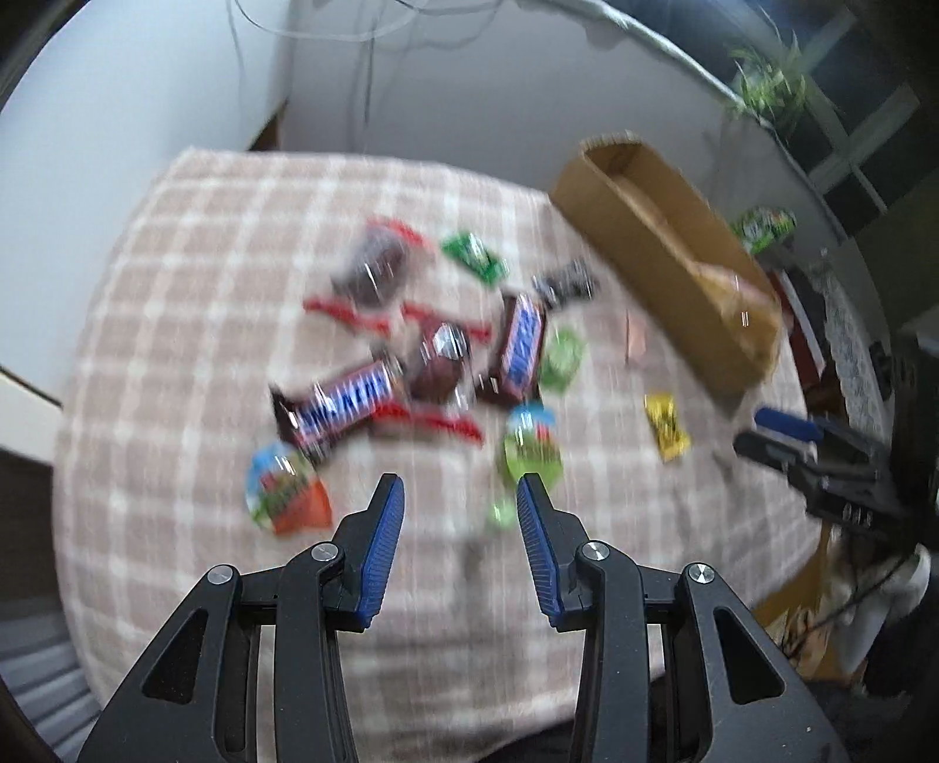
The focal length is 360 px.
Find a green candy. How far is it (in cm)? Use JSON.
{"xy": [464, 247], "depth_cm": 23.3}
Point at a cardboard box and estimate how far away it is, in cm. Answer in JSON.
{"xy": [627, 202], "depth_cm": 22.6}
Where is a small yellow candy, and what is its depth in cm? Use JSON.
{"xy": [673, 441], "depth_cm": 23.4}
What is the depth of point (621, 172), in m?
0.342
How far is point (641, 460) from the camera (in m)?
0.227
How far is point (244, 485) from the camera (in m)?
0.151
